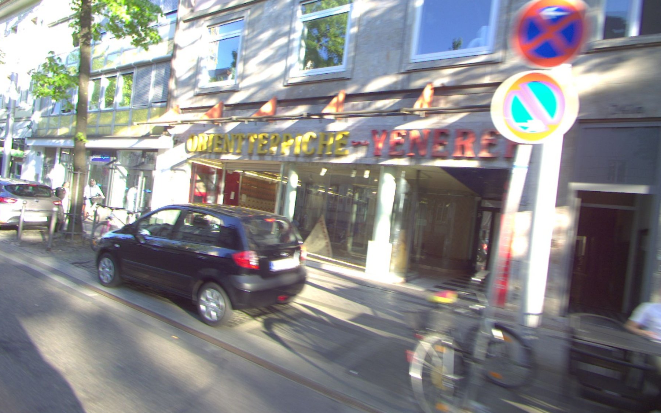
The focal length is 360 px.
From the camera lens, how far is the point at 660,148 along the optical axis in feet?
20.7

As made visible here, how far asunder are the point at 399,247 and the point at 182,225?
683 centimetres

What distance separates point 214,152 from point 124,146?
5.05 metres

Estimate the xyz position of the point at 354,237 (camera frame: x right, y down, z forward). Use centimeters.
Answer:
(101, 125, 1521)

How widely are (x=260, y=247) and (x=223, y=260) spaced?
488 millimetres

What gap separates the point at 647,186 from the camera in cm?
629

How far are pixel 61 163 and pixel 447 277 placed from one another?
760 inches

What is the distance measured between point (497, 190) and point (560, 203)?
3738mm

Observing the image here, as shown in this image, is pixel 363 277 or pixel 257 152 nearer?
pixel 363 277

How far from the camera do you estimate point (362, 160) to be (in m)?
9.12

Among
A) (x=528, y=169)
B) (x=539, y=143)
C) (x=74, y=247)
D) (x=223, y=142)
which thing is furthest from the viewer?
(x=223, y=142)

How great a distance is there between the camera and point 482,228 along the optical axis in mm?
12956

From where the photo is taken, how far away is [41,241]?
30.1ft

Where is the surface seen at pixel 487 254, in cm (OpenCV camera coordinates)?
(554, 165, 1278)

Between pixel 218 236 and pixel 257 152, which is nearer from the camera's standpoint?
pixel 218 236

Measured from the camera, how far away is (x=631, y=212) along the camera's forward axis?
937 cm

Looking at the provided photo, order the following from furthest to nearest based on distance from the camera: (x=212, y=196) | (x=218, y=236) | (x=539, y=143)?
1. (x=212, y=196)
2. (x=218, y=236)
3. (x=539, y=143)

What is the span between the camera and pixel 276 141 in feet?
34.6

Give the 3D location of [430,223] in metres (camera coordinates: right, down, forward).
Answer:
(3.84, 0.64, 13.94)

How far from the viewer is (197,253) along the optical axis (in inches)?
184

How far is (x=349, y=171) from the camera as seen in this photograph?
10452 mm

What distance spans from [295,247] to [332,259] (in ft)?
18.6

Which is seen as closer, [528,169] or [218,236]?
[218,236]
